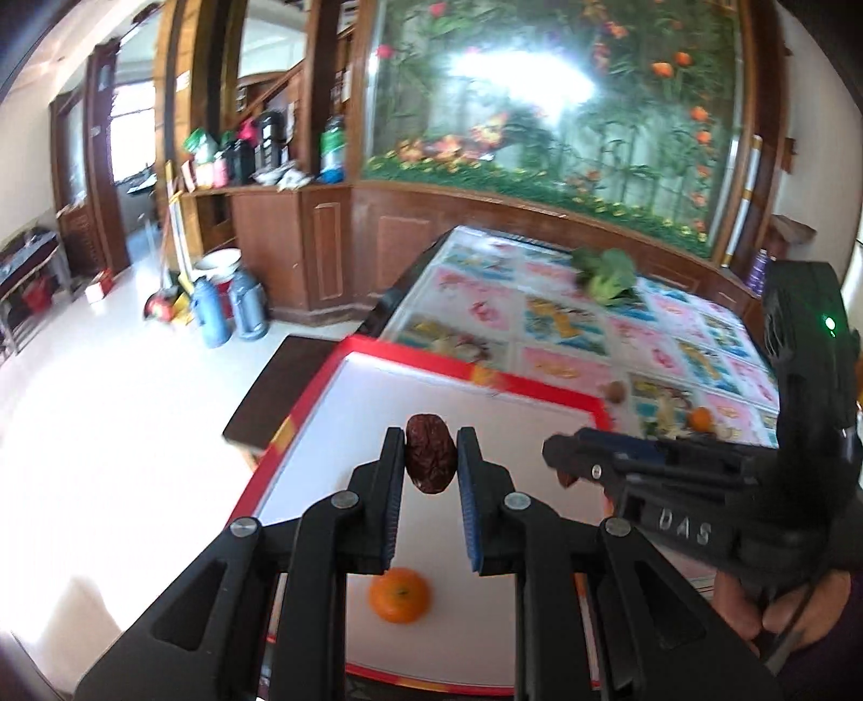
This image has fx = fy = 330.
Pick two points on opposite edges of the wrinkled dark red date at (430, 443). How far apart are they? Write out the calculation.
True size ≈ 2.9 cm
Edge pixels: (430, 413), (431, 494)
Size in the image = √((431 - 430)² + (494 - 413)²) = 81 px
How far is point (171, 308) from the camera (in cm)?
155.1
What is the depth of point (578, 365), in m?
0.377
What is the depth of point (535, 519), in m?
0.068
